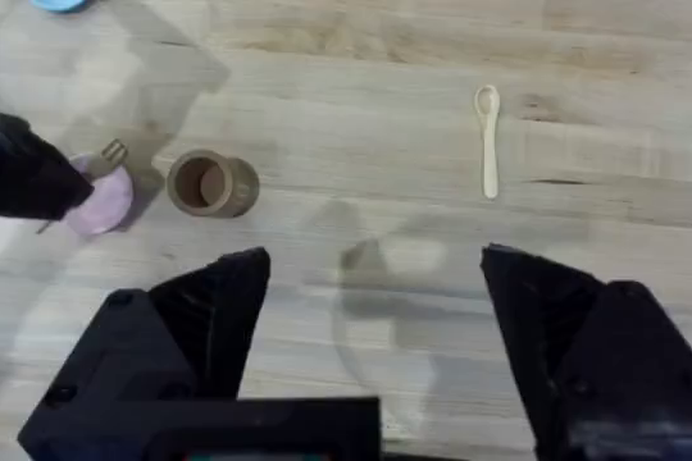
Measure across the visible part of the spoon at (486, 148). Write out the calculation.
Actual size ≈ 11.2 cm
Edges: (486, 85), (486, 197)
Apparent size = 197 − 85 = 112 px
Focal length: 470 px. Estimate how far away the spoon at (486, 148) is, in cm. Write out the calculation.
Distance = focal length × actual size ÷ apparent size = 470 × 11.2 ÷ 112 = 47.0 cm
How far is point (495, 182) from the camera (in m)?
0.46
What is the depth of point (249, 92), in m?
0.46
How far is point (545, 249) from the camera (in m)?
0.46
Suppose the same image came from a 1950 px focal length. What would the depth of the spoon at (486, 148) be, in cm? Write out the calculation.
Distance = focal length × actual size ÷ apparent size = 1950 × 11.2 ÷ 112 = 195.0 cm
